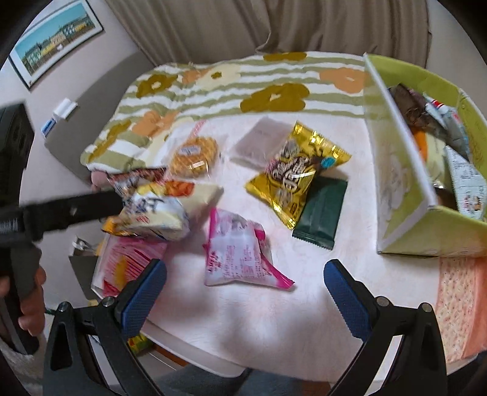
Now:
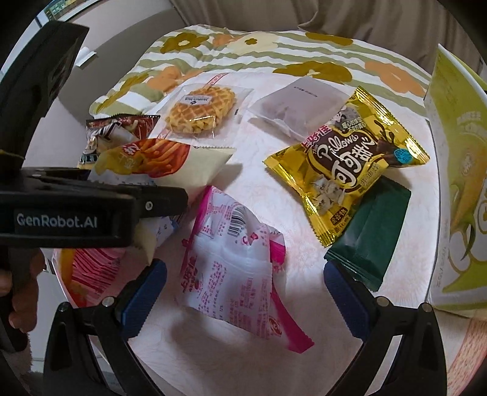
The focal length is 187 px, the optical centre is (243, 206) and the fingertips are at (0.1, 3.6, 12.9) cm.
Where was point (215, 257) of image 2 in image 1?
[227, 243]
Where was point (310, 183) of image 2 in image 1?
[274, 193]
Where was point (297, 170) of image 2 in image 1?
[265, 188]
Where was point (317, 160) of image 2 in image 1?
[273, 180]
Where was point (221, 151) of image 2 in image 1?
[216, 184]
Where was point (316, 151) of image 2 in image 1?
[272, 175]
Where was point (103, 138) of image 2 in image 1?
[132, 187]
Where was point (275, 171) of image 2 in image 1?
[252, 191]
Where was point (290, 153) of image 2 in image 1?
[258, 179]
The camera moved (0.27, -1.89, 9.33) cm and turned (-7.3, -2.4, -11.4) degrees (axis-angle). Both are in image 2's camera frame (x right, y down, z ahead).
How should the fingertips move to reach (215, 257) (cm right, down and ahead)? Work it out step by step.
In image 1: (227, 243)
Lens distortion: small
Without the rotation = (227, 243) rotated by (7.3, 2.4, 11.4) degrees = (230, 216)
Shift in y = 216 - 257 = -41 px
Pixels from centre = 216 - 206 = 10 px
Depth = (focal length · move down - pixels from centre · move ahead) / shift = (187 · (-1.89) - 10 · 9.33) / (-41) = (-353.43 - 93.3) / (-41) = -446.73 / (-41) = 10.9 cm
Right of the camera = (x - centre x) · depth / focal length = (215 - 243) · 10.9 / 187 = -1.6 cm
Down from the camera = (y - centre y) · depth / focal length = (257 - 206) · 10.9 / 187 = 3.0 cm
Offset = (right, down, depth) - fingertips = (-1.6, 3.0, 10.9) - (0.1, 3.6, 12.9) = (-1.7, -0.6, -2.0) cm
Would closing now pinch that exact spot? maybe
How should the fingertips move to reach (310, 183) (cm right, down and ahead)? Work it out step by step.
In image 1: (274, 193)
Lens distortion: too large to triangulate
Depth ≈ 13.4 cm
Right of the camera ≈ 5.1 cm
Down from the camera ≈ -1.8 cm
Offset = (right, down, depth) - fingertips = (5.1, -1.8, 13.4) - (0.1, 3.6, 12.9) = (5.0, -5.4, 0.5) cm
Would closing now pinch that exact spot? no
